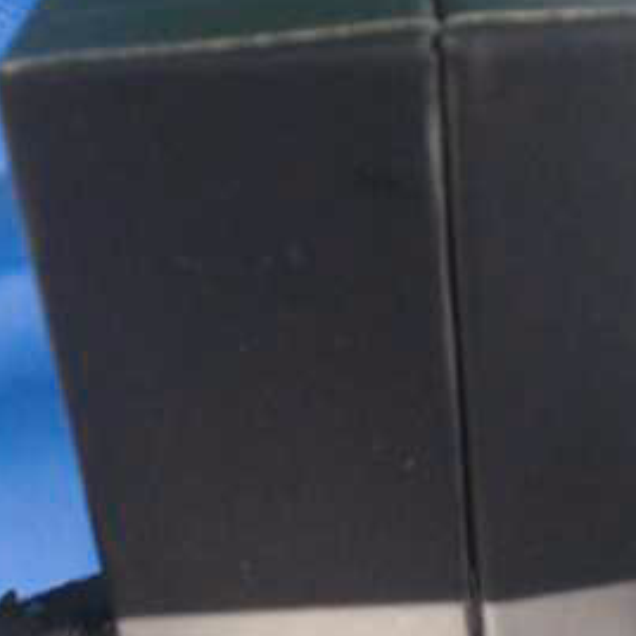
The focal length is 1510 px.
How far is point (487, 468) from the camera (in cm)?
12.1
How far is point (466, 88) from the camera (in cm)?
10.4
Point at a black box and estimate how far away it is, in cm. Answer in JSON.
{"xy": [226, 131], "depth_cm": 10.4}
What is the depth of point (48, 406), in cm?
22.8
